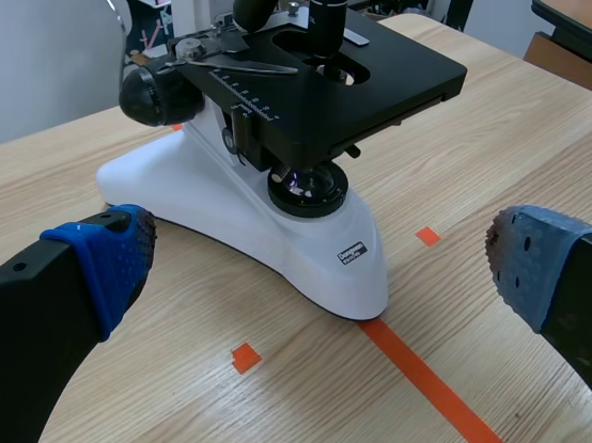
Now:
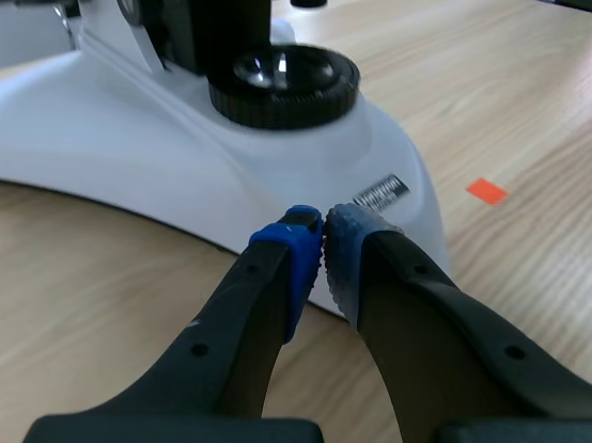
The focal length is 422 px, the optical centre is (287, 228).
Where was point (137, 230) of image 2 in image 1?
[216, 248]
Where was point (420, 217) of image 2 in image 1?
[371, 265]
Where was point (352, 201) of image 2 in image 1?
[336, 256]
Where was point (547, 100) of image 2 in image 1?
[491, 165]
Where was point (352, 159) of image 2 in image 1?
[339, 232]
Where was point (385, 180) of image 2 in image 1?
[355, 245]
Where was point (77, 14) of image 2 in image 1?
[186, 116]
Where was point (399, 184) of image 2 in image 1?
[362, 247]
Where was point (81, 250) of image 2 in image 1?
[185, 259]
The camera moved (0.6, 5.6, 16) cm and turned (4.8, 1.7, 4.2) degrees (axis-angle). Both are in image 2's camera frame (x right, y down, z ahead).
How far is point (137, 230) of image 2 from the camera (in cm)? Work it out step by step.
Match in image 1: (216, 248)
Lens distortion: small
Corrected for the turn = (216, 248) rotated by (-4.8, -1.7, -4.2) degrees = (205, 290)
Disparity in x = 205 - 137 = 68 px
Pixels from centre = 205 - 287 = -82 px
Depth = (focal length * move right - pixels from centre * move ahead) / disparity = (422 * 0.6 - (-82) * 16) / 68 = (253.2 - (-1312)) / 68 = 1565.2 / 68 = 23.0 cm
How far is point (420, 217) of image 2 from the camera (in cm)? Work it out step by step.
Match in image 1: (371, 265)
Lens distortion: small
Corrected for the turn = (371, 265) rotated by (-4.8, -1.7, -4.2) degrees = (363, 295)
Disparity in y = 295 - 217 = 78 px
Pixels from centre = 295 - 228 = 67 px
Depth = (focal length * move down - pixels from centre * move ahead) / disparity = (422 * 5.6 - 67 * 16) / 78 = (2363.2 - 1072) / 78 = 1291.2 / 78 = 16.6 cm
